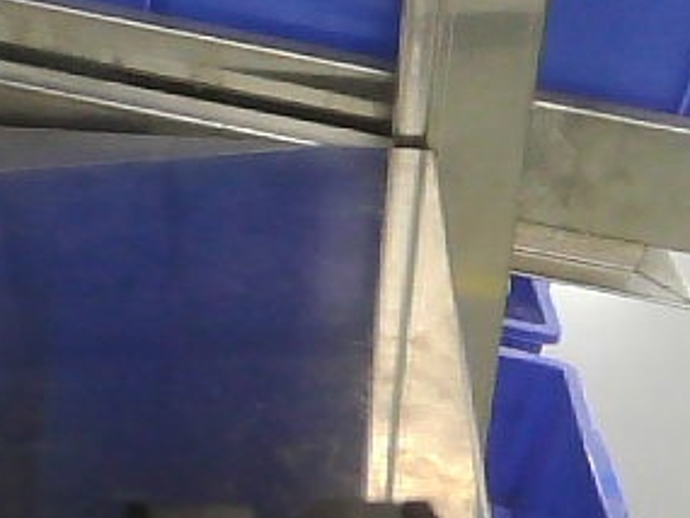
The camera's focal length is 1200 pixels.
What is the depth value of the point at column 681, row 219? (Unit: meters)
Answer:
Approximately 0.663 meters.
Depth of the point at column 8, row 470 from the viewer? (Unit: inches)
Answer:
Maybe 13.0 inches.
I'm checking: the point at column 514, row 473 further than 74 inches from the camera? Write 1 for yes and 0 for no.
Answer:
0
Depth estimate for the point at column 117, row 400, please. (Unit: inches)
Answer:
Depth: 14.5 inches.
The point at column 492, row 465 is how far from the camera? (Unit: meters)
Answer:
1.297 meters.
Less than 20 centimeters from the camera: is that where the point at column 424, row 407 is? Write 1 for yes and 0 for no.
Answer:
0
